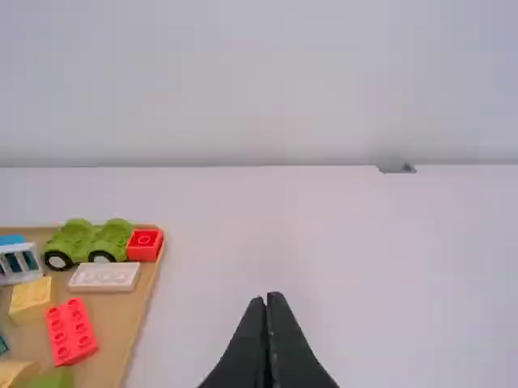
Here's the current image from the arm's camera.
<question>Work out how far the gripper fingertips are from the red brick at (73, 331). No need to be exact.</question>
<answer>26 centimetres in a straight line.</answer>
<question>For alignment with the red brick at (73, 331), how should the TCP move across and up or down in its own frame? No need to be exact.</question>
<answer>The alignment correction needed for the red brick at (73, 331) in gripper coordinates is 17 centimetres left and 16 centimetres down.</answer>
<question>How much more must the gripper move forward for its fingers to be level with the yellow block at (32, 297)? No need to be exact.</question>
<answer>15 centimetres ahead.</answer>
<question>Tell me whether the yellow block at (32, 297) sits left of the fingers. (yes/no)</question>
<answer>Yes.</answer>
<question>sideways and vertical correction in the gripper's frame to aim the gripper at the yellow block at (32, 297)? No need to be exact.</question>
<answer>It's 22 centimetres left and 14 centimetres down in the gripper's frame.</answer>
